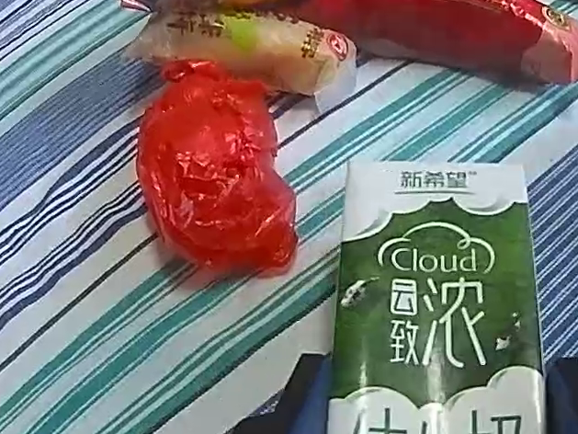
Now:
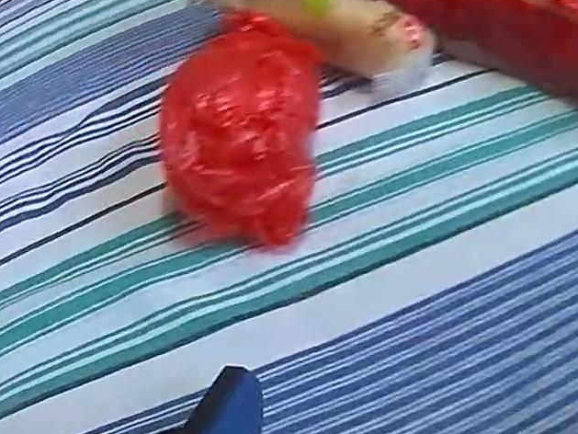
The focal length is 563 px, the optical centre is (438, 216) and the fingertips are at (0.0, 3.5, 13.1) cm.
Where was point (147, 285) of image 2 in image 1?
[171, 335]
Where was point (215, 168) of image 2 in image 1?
[214, 217]
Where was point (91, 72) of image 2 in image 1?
[33, 145]
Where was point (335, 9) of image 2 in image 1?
[264, 40]
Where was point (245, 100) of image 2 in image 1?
[220, 149]
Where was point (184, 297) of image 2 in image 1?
[209, 336]
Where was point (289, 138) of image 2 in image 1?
[264, 171]
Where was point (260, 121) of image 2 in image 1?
[237, 164]
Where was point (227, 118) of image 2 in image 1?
[212, 170]
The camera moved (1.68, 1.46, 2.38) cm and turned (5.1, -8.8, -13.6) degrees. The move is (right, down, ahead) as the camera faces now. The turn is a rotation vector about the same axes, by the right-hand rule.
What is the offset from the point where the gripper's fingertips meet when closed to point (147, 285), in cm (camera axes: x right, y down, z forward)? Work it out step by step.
Same point in image 1: (171, 335)
Lens distortion: significant, but it mostly cancels in the depth
Without the rotation = (171, 335) rotated by (-5.1, 8.8, 13.6) degrees = (241, 325)
Disparity in x = 241 - 147 = 94 px
Pixels from centre = 241 - 438 = -197 px
Depth = (focal length * move right - pixels from centre * move ahead) / disparity = (563 * 1.68 - (-197) * 2.38) / 94 = (945.84 - (-468.86)) / 94 = 1414.7 / 94 = 15.1 cm
Right of the camera: about -8.7 cm
Down from the camera: about 2.1 cm
From the fingertips = (right, down, depth) - fingertips = (-8.7, 2.1, 15.1) - (0.0, 3.5, 13.1) = (-8.7, -1.4, 2.0) cm
Between the fingers? no
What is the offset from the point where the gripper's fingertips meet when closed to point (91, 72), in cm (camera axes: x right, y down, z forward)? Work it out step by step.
Same point in image 1: (33, 145)
Lens distortion: too large to triangulate
Depth: about 22.5 cm
Right of the camera: about -16.5 cm
Down from the camera: about -6.9 cm
From the fingertips = (right, down, depth) - fingertips = (-16.5, -6.9, 22.5) - (0.0, 3.5, 13.1) = (-16.5, -10.4, 9.4) cm
Between the fingers? no
